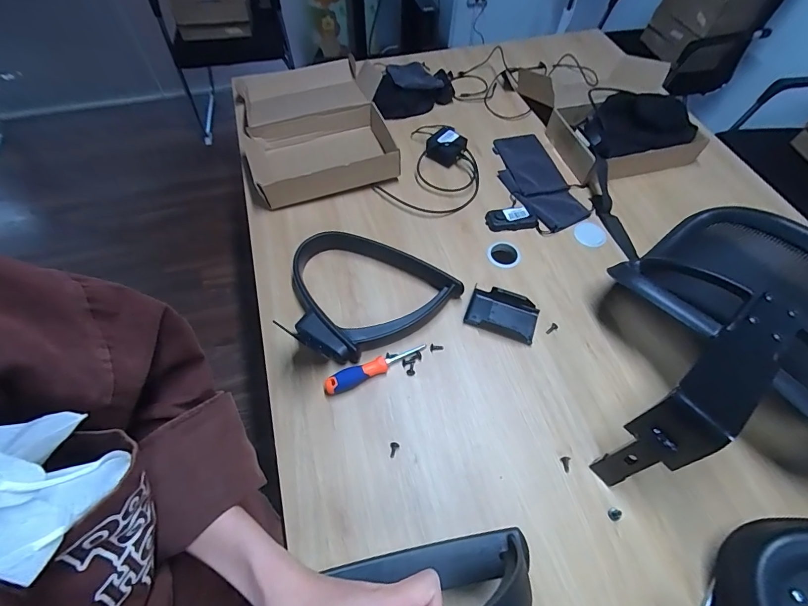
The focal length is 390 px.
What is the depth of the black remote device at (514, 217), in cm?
83.8
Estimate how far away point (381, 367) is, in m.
0.64
